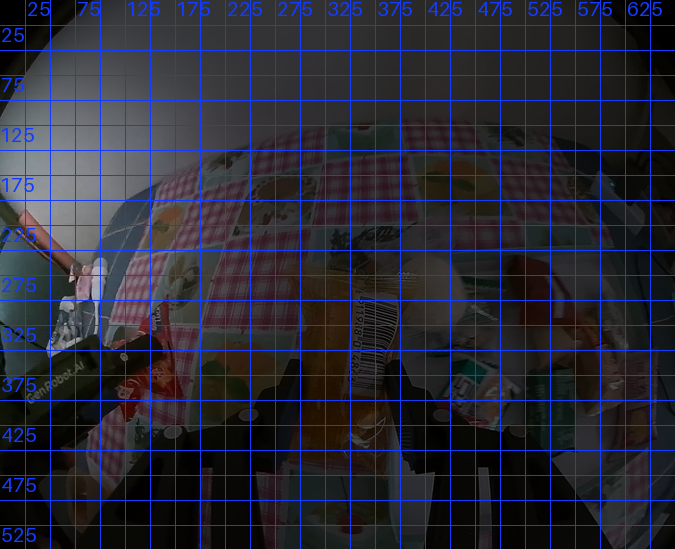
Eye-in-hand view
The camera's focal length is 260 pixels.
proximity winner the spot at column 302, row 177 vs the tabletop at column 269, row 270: The tabletop at column 269, row 270.
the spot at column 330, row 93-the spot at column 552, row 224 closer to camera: The spot at column 552, row 224.
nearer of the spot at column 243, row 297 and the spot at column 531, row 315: The spot at column 531, row 315.
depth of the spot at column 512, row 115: 11.9 inches.
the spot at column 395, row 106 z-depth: 13.4 inches.
